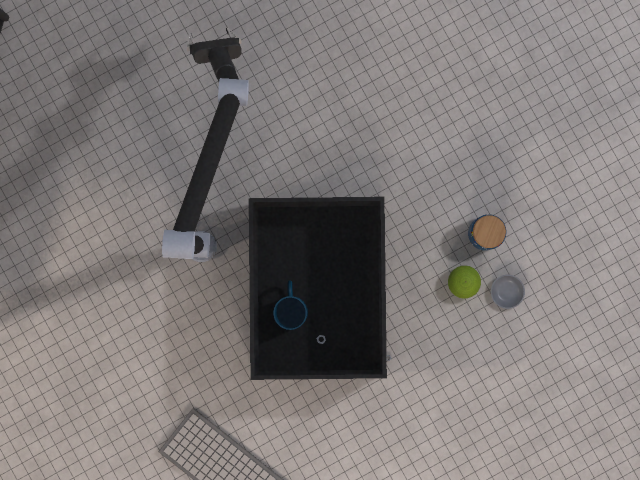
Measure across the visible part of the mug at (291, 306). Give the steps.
True size ≈ 7.2 cm
Edges: (279, 300), (306, 315)
Size in pixels = √((306 - 279)² + (315 - 300)²) = 31 px
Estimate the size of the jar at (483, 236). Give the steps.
True size ≈ 8.7 cm
Edges: (474, 246), (500, 219)
Size in pixels = √((500 - 474)² + (246 - 219)²) = 37 px
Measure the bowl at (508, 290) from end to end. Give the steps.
True size ≈ 7.7 cm
Edges: (508, 275), (508, 308)
Size in pixels = 308 - 275 = 33 px
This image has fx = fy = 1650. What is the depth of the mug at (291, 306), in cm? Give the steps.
Depth = focal length · true size / size in pixels = 1650 · 7.2 / 31 = 383.2 cm
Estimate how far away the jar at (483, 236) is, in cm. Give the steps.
Depth = focal length · true size / size in pixels = 1650 · 8.7 / 37 = 388.0 cm
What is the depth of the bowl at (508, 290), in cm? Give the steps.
Depth = focal length · true size / size in pixels = 1650 · 7.7 / 33 = 385.0 cm
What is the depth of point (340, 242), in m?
3.843
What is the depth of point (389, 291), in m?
3.841
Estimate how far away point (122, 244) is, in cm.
385.0
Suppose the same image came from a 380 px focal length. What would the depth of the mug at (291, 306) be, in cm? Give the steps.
Depth = focal length · true size / size in pixels = 380 · 7.2 / 31 = 88.3 cm
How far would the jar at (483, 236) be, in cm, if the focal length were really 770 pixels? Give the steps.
Depth = focal length · true size / size in pixels = 770 · 8.7 / 37 = 181.1 cm
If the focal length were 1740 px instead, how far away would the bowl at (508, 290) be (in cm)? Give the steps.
Depth = focal length · true size / size in pixels = 1740 · 7.7 / 33 = 406.0 cm
